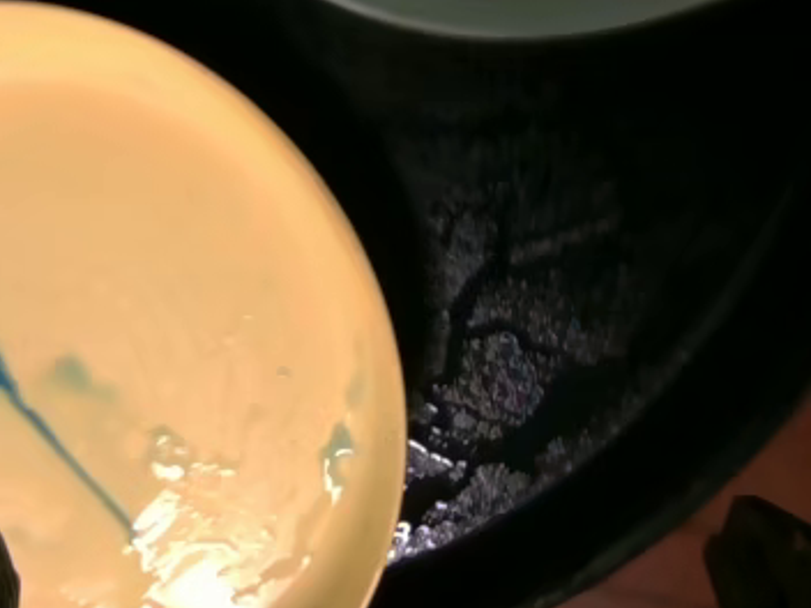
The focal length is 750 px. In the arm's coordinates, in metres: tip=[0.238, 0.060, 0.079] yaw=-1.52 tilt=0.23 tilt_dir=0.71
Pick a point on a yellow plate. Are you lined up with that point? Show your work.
Yellow plate: at (19, 321)
Spot straight below the gripper: (391, 384)
Error right in the image ≈ -0.093 m
Error up in the image ≈ 0.007 m
Image right, in the arm's axes = (cos(yaw), sin(yaw)) = (cos(-1.52), sin(-1.52)) = (0.051, -0.999)
Image up, in the arm's axes = (-sin(yaw), cos(yaw)) = (0.999, 0.051)
Move = error right * image right + error up * image up = -0.093 * (0.051, -0.999) + 0.007 * (0.999, 0.051) = (0.002, 0.093) m
Target = tip + move = (0.238, 0.060) + (0.002, 0.093) = (0.240, 0.153) m
Length of the move = sqrt(0.002^2 + 0.093^2) = 0.093 m
Lined up (within 0.02 m)? 0.093 >= 0.02, so no
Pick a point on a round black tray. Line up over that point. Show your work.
Round black tray: at (634, 199)
Spot straight below the gripper: (391, 384)
Error right in the image ≈ 0.051 m
Error up in the image ≈ 0.038 m
Image right, in the arm's axes = (cos(yaw), sin(yaw)) = (cos(-1.52), sin(-1.52)) = (0.051, -0.999)
Image up, in the arm's axes = (-sin(yaw), cos(yaw)) = (0.999, 0.051)
Move = error right * image right + error up * image up = 0.051 * (0.051, -0.999) + 0.038 * (0.999, 0.051) = (0.041, -0.049) m
Target = tip + move = (0.238, 0.060) + (0.041, -0.049) = (0.279, 0.011) m
Length of the move = sqrt(0.041^2 + (-0.049)^2) = 0.064 m
Lined up already (within 0.02 m)? 0.064 >= 0.02, so no
